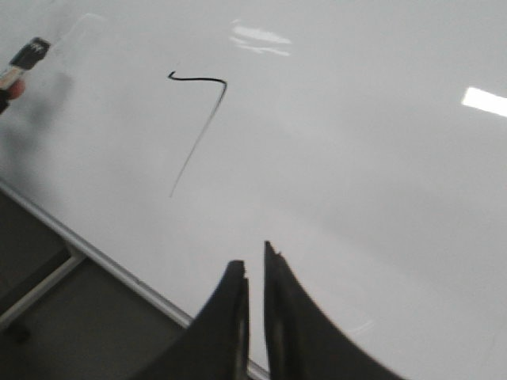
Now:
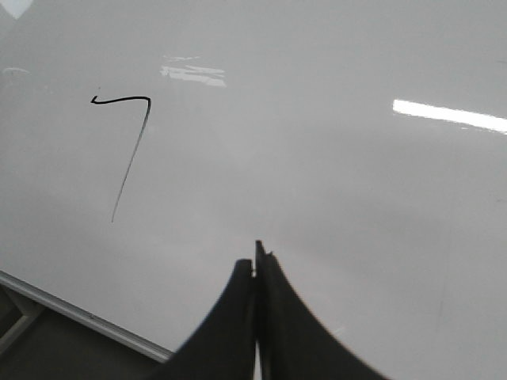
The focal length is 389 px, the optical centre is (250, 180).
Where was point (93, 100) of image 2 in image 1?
[171, 76]
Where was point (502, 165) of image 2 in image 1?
out of view
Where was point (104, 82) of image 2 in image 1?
[183, 58]
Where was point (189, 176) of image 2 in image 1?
[253, 169]
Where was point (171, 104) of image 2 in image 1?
[247, 93]
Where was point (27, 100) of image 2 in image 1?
[106, 63]
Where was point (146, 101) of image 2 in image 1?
[221, 85]
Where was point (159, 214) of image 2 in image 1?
[217, 199]
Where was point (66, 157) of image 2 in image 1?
[136, 125]
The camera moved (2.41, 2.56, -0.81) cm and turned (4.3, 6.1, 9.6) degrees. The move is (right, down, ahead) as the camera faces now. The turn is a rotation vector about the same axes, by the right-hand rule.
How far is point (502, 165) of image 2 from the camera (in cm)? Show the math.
Match in image 1: out of view, so can't triangulate
Depth by eye ≈ 29.0 cm
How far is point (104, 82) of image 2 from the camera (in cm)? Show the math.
Match in image 1: (183, 58)
Lens distortion: small
With the camera's turn undone = (183, 58) rotated by (-4.3, -6.1, -9.6) degrees = (124, 103)
Parallax in y = 103 - 82 = 21 px
Pixels from centre = 103 - 180 = -77 px
Depth = (focal length * move down - pixels from centre * move ahead) / parallax = (389 * 2.56 - (-77) * (-0.81)) / 21 = (995.84 - 62.37) / 21 = 933.47 / 21 = 44.5 cm
